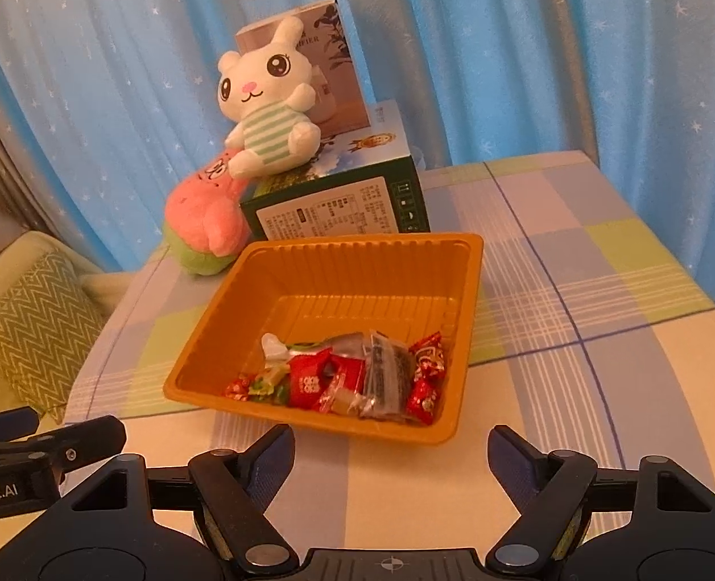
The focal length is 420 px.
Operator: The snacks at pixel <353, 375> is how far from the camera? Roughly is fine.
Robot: 0.36m
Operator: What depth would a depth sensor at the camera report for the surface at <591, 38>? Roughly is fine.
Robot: 0.52m
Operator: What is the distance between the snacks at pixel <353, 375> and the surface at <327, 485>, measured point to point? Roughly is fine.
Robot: 0.10m
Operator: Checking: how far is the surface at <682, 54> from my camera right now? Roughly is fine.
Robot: 0.46m
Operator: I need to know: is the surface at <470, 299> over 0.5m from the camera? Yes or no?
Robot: no
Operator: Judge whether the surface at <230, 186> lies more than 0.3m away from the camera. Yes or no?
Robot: yes
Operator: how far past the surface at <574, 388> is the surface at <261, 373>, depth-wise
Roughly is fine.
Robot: 0.09m
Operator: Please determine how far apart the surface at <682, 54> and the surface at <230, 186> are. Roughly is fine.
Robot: 0.75m
